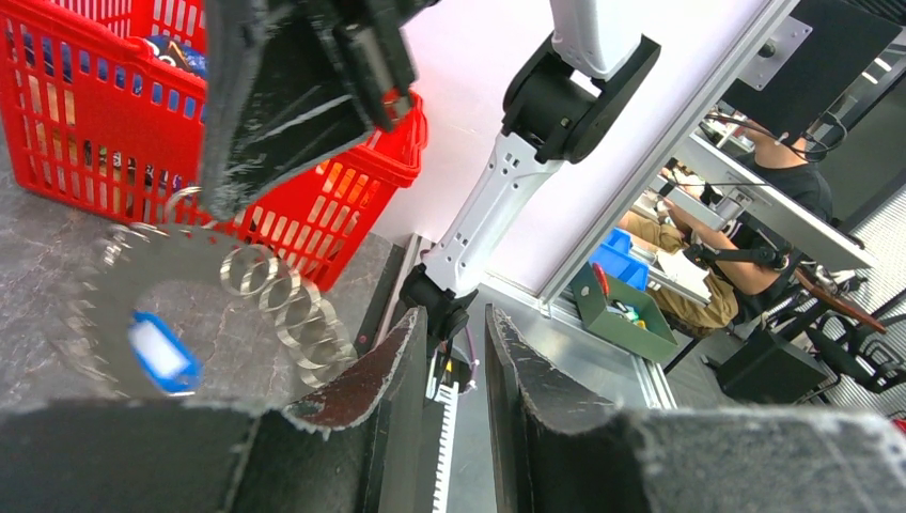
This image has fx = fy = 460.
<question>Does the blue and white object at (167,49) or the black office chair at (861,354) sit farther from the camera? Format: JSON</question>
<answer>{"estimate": "black office chair"}</answer>
